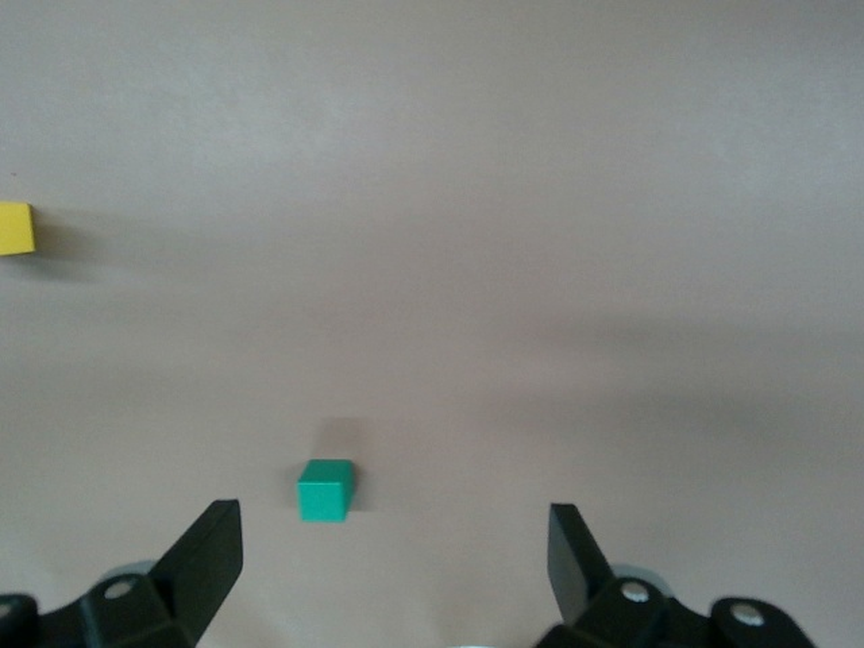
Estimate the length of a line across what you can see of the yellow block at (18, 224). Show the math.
Physical span ≈ 5.4 cm
Endpoints: (18, 201), (18, 254)
Span in pixels = 254 − 201 = 53 px
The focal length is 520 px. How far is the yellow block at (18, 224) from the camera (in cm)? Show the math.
Depth = focal length × physical span ÷ span in pixels = 520 × 5.4 ÷ 53 = 53.0 cm
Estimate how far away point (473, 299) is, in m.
0.546
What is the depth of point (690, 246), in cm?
52.3
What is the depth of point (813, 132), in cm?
49.2
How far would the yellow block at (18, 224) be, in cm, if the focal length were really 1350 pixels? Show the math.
Depth = focal length × physical span ÷ span in pixels = 1350 × 5.4 ÷ 53 = 137.5 cm
